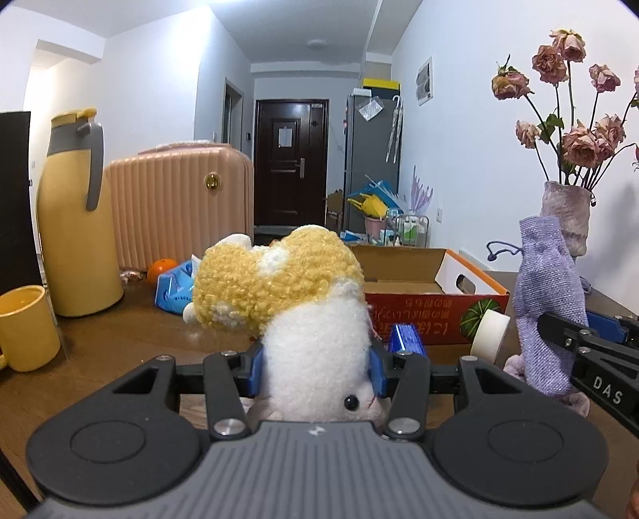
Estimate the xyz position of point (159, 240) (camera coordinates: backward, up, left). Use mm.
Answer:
(-497, 48, 294)

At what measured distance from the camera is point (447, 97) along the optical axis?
1567mm

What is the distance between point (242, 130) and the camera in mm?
3827

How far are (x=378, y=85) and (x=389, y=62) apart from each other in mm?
709

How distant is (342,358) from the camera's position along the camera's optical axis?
111 mm

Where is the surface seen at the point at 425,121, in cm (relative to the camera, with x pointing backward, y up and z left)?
(-204.5, 113.6, -83.9)

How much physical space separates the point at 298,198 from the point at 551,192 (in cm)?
440.7

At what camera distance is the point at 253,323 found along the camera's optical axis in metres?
0.138

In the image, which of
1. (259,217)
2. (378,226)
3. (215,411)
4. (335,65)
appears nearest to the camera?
(215,411)

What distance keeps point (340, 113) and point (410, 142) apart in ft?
7.235

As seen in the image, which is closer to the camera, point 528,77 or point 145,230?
point 145,230

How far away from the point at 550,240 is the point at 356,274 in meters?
0.157

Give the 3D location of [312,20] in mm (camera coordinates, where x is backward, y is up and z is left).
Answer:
(-2479, 2712, 67)

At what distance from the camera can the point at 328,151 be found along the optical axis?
446.0 cm

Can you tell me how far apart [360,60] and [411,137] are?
7.054ft

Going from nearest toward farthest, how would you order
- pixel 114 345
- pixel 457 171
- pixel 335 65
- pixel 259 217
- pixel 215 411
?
pixel 215 411 → pixel 114 345 → pixel 457 171 → pixel 335 65 → pixel 259 217

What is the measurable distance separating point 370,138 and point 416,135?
0.650m

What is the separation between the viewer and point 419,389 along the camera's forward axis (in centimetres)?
7.5

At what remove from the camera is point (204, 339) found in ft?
1.121

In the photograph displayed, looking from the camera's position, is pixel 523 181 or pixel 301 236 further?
pixel 523 181

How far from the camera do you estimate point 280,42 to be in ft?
10.153

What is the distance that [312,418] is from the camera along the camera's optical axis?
0.322ft
